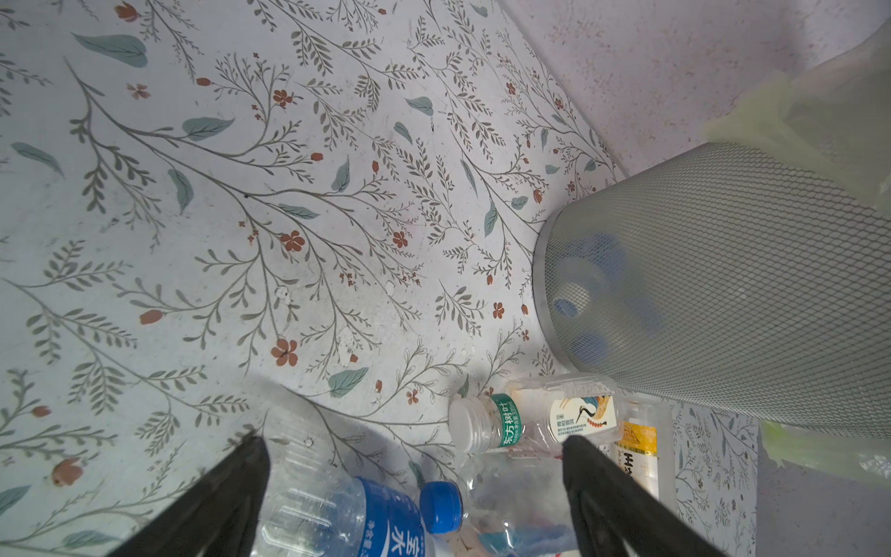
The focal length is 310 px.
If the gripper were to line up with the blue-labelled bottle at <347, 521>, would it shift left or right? left
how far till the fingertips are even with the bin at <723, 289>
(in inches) ~5.0 inches
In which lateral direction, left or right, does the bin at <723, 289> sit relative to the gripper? right
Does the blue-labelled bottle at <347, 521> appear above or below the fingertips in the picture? below
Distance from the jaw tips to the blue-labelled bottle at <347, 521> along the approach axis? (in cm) ~3.7 centimetres
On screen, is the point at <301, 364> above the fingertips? yes
